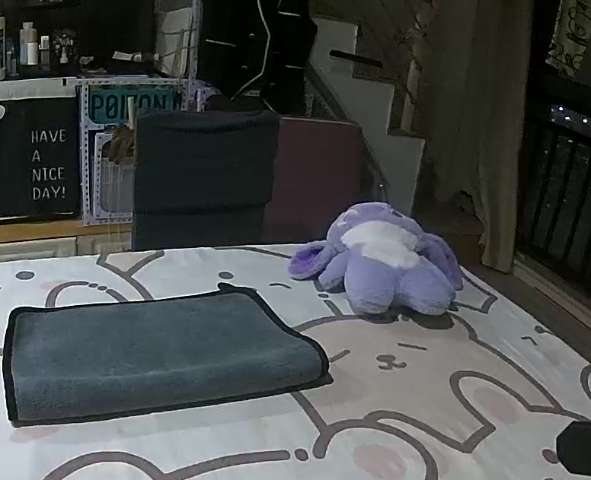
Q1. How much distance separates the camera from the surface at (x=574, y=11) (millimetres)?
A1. Depth: 1998 millimetres.

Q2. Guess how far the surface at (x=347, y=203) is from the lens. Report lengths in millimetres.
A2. Roughly 2423 millimetres from the viewpoint.

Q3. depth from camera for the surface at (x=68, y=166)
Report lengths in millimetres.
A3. Somewhere near 2150 millimetres.

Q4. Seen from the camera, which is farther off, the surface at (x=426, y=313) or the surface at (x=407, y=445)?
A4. I'd go with the surface at (x=426, y=313).

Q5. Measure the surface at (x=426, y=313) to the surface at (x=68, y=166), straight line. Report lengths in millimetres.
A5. Estimated: 1848 millimetres.

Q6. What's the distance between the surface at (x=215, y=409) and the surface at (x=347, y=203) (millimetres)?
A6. About 1984 millimetres apart.

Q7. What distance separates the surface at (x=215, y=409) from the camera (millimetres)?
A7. The surface at (x=215, y=409) sits about 486 millimetres away.

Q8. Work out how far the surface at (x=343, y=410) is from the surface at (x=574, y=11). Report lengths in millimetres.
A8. About 2177 millimetres, straight-line.

